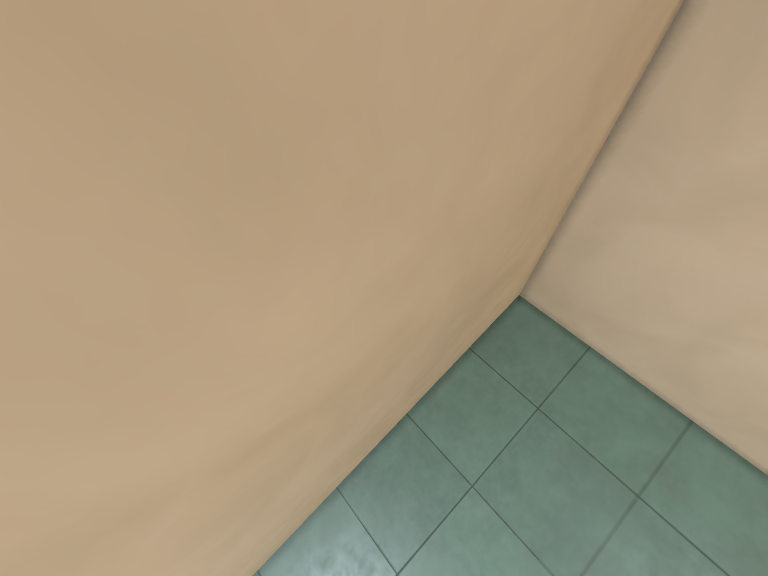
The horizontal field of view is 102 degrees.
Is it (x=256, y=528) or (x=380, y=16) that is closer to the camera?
(x=380, y=16)

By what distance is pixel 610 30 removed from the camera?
40.8 centimetres

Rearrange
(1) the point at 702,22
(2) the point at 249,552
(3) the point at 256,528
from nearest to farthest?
1. (1) the point at 702,22
2. (3) the point at 256,528
3. (2) the point at 249,552

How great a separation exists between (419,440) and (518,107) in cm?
141.0

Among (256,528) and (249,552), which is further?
(249,552)

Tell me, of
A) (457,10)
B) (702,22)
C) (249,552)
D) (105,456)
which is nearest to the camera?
(457,10)

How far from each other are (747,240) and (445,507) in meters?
1.329

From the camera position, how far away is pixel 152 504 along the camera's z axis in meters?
0.356

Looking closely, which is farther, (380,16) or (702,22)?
(702,22)

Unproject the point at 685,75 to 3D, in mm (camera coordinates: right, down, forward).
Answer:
(580, -409, 596)

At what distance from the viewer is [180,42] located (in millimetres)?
130

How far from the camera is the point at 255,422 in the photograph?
408mm

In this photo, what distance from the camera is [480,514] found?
50.51 inches

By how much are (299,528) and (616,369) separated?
1.598 metres

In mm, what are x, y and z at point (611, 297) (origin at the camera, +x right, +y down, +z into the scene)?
(847, 35, 1155)

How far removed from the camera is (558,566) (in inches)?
46.36

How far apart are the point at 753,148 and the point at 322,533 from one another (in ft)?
5.950

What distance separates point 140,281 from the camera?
183 millimetres

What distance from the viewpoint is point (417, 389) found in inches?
49.03

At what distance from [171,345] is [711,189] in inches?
40.73

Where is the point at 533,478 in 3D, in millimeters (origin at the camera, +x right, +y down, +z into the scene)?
(629, 802, 1305)

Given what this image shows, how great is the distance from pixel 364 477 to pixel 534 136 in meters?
1.476

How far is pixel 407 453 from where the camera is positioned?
1421mm
